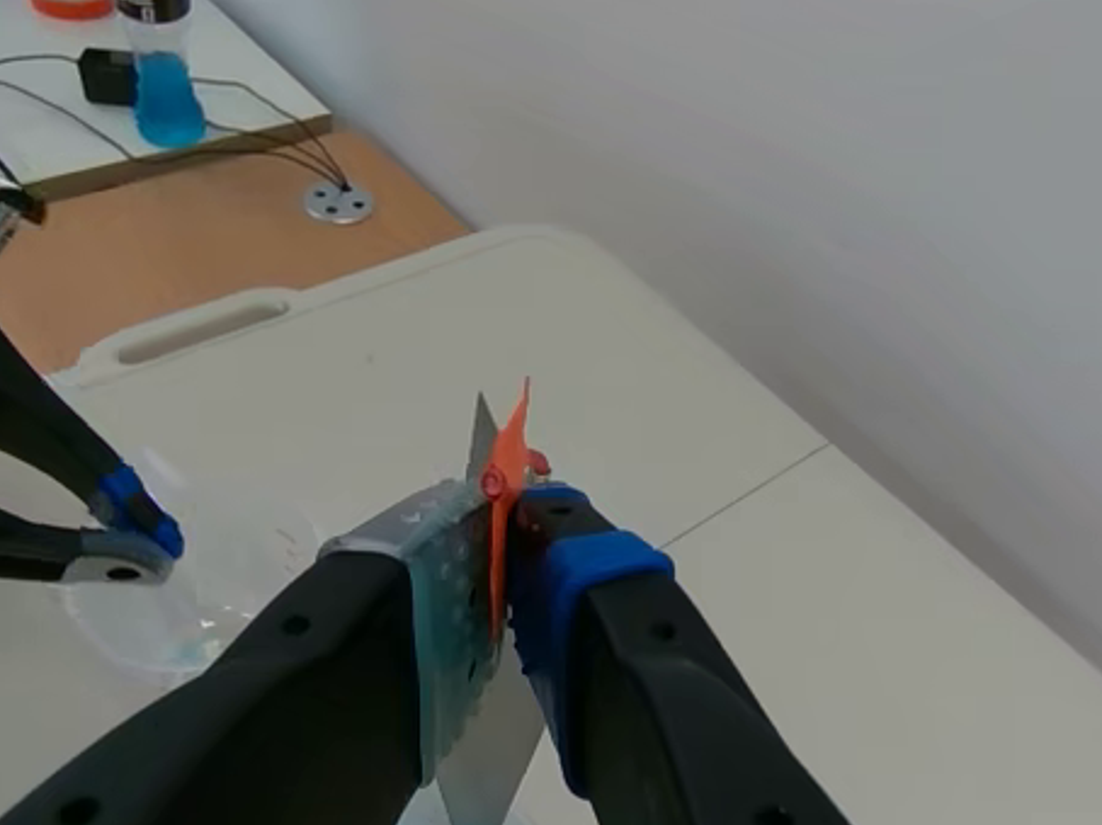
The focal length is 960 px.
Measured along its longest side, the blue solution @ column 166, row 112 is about 3.5 inches.
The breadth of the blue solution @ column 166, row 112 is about 2.3 inches.
